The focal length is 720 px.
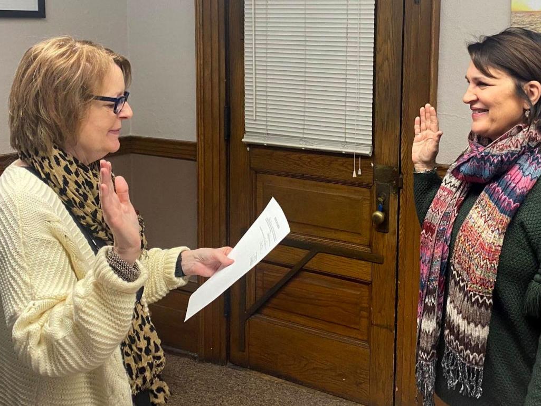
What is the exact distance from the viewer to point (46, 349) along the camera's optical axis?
1.35m

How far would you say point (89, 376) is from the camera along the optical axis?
154cm

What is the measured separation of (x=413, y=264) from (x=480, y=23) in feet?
3.16

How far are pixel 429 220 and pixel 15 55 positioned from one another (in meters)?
2.03

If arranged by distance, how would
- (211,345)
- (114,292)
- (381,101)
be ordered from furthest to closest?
1. (211,345)
2. (381,101)
3. (114,292)

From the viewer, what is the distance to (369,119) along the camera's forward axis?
288 cm

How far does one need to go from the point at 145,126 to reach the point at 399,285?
1494mm

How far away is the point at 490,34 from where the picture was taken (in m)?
2.54

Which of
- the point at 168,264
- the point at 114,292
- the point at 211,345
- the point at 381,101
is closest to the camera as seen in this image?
the point at 114,292

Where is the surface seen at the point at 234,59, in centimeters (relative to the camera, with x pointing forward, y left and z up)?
(320, 16, 64)

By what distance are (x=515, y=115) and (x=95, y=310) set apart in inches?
40.8

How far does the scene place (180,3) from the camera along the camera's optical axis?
332 cm

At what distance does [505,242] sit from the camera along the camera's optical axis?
161 centimetres

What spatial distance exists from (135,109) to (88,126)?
6.62 feet

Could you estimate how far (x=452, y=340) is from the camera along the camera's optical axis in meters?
1.75

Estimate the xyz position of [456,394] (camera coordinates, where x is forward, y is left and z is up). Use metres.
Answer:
(1.77, -0.46, -0.48)

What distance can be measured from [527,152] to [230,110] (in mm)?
1835

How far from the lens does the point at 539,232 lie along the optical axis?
1535 mm

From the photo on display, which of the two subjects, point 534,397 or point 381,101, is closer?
point 534,397

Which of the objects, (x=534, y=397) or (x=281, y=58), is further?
(x=281, y=58)

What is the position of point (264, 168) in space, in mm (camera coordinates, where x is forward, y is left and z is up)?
(3232, 26, 155)

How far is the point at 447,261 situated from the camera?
1784 mm

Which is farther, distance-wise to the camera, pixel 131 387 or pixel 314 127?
pixel 314 127
